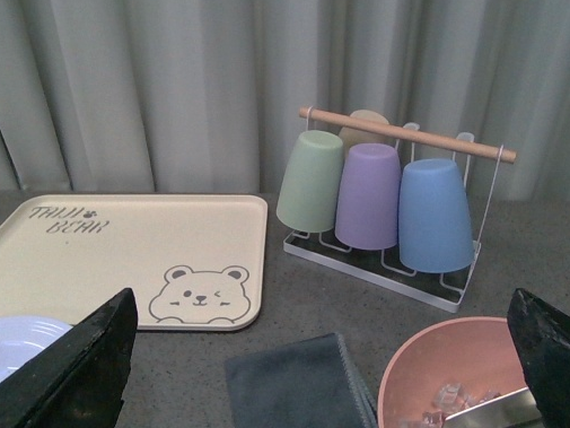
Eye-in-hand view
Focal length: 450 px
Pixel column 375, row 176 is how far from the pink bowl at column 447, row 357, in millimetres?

Close to 195 millimetres.

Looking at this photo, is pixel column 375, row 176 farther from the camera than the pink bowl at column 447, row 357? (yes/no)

Yes.

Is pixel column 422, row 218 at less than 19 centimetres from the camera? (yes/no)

No.

